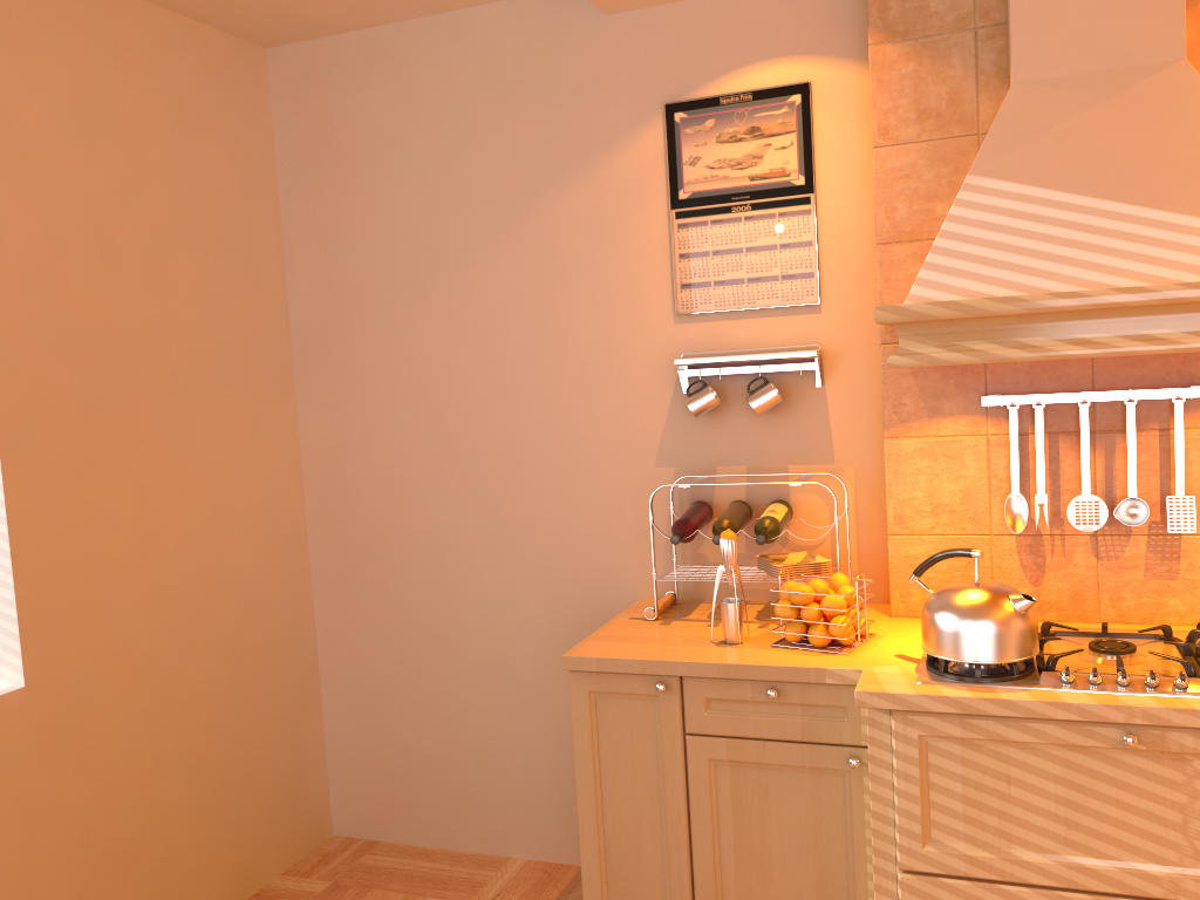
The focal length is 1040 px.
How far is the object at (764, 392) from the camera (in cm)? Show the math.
Endpoints: (752, 380), (770, 408)
Real size ≈ 9.5 cm
Apparent size = √((770 - 752)² + (408 - 380)²) = 33 px
Distance = focal length × real size / apparent size = 1040 × 9.5 / 33 = 299.4 cm
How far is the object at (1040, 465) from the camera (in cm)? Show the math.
Endpoints: (1034, 406), (1038, 528)
Real size ≈ 30.0 cm
Apparent size = √((1038 - 1034)² + (528 - 406)²) = 122 px
Distance = focal length × real size / apparent size = 1040 × 30.0 / 122 = 255.7 cm
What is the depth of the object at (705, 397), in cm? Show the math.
Endpoints: (687, 406), (716, 391)
Real size ≈ 9.2 cm
Apparent size = √((716 - 687)² + (406 - 391)²) = 33 px
Distance = focal length × real size / apparent size = 1040 × 9.2 / 33 = 289.9 cm
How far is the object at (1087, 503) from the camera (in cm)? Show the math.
Endpoints: (1087, 401), (1087, 531)
Real size ≈ 31.4 cm
Apparent size = 531 - 401 = 130 px
Distance = focal length × real size / apparent size = 1040 × 31.4 / 130 = 251.2 cm
